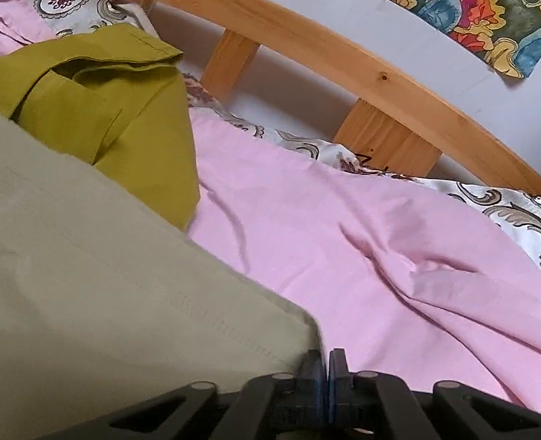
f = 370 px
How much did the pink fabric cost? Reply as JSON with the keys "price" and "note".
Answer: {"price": null, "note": "The photo can't show what the pink fabric cost."}
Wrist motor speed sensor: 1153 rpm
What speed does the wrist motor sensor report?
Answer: The wrist motor sensor reports 1153 rpm.
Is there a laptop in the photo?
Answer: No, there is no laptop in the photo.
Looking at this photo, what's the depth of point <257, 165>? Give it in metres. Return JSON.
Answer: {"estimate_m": 0.308}
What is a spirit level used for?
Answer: A spirit level is used to check whether a surface is perfectly horizontal or vertical.
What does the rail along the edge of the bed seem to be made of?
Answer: The rail seems to be made of wood.
